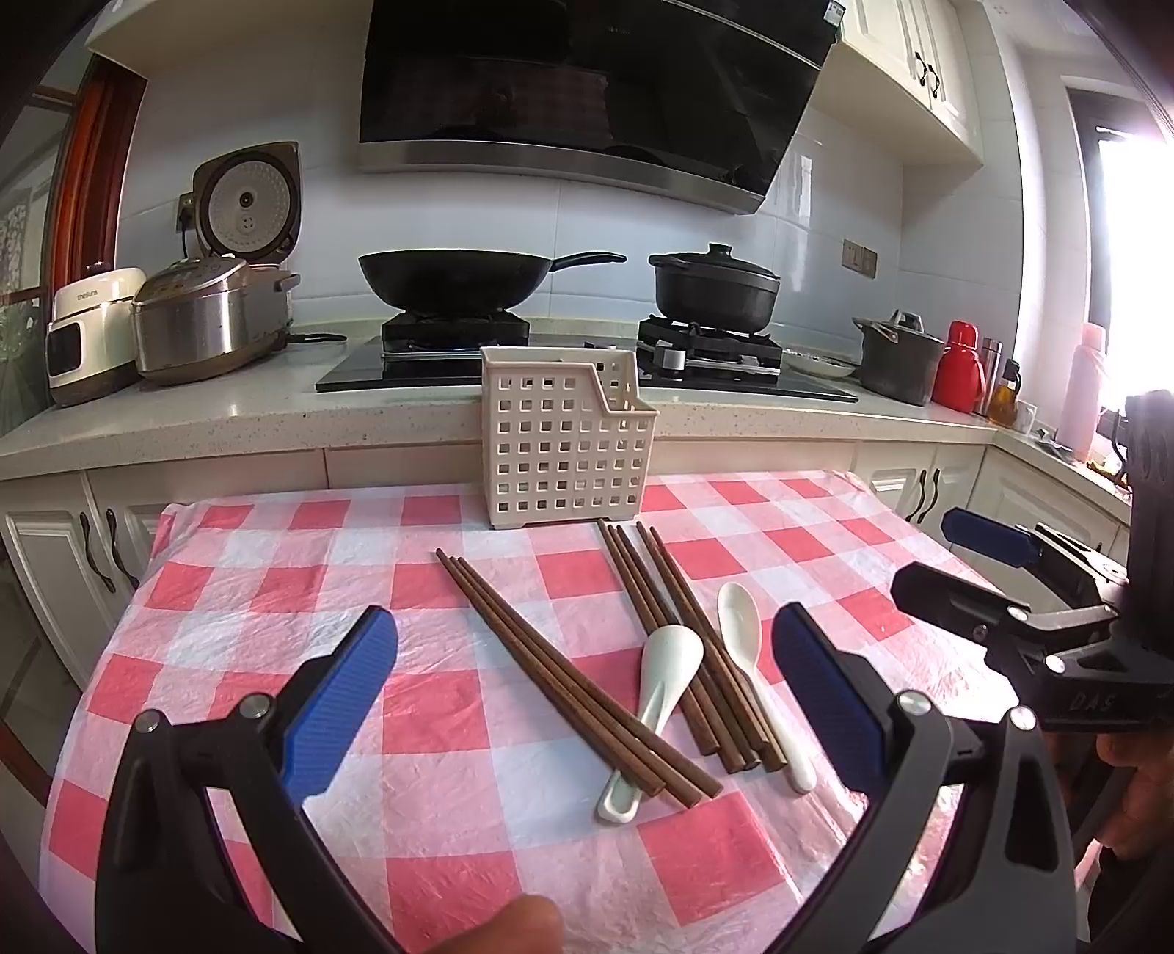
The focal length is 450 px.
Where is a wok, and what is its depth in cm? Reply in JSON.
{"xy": [454, 282], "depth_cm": 53.9}
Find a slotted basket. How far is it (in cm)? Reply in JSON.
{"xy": [569, 425], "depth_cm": 35.6}
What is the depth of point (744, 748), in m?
0.19
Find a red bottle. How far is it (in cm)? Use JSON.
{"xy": [960, 382], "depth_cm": 84.7}
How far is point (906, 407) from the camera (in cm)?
73.9
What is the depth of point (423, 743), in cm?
19.2
